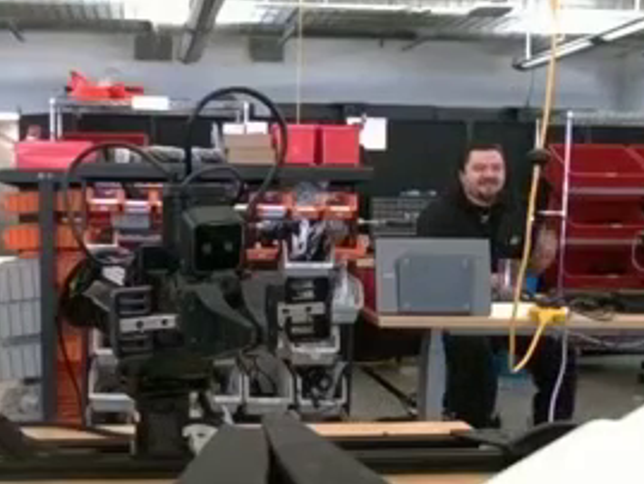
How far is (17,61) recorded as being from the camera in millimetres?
4769

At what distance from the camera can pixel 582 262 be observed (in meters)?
4.09

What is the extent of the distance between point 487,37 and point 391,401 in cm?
265.6

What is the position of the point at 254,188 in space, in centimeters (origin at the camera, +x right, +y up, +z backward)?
(-21.0, 16.0, -237.4)

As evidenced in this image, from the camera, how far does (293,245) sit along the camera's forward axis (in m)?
2.38

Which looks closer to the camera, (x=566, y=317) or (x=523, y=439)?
(x=523, y=439)

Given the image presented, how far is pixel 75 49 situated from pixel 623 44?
137.08 inches

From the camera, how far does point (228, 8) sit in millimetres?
4815

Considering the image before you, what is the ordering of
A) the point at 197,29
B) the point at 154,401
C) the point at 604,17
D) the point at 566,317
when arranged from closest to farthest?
1. the point at 154,401
2. the point at 566,317
3. the point at 197,29
4. the point at 604,17

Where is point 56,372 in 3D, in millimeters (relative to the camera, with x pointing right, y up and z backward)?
(-892, -436, -2491)

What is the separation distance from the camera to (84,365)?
2429 mm

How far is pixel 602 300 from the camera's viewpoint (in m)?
2.68

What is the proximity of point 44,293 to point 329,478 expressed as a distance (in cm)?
259.4

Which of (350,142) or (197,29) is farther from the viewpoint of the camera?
(197,29)

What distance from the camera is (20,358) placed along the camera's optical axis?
2.58m

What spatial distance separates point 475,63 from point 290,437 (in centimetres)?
539.5

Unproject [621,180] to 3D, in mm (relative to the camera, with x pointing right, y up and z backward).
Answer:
(1539, 306, -4455)

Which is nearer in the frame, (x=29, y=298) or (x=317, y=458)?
(x=317, y=458)

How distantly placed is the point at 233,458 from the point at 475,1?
5167 millimetres

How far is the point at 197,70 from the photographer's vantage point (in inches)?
196.12

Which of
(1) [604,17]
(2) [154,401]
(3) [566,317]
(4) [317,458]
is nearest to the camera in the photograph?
(4) [317,458]

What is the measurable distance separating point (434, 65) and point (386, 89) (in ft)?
1.12

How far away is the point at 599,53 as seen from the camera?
5423 mm
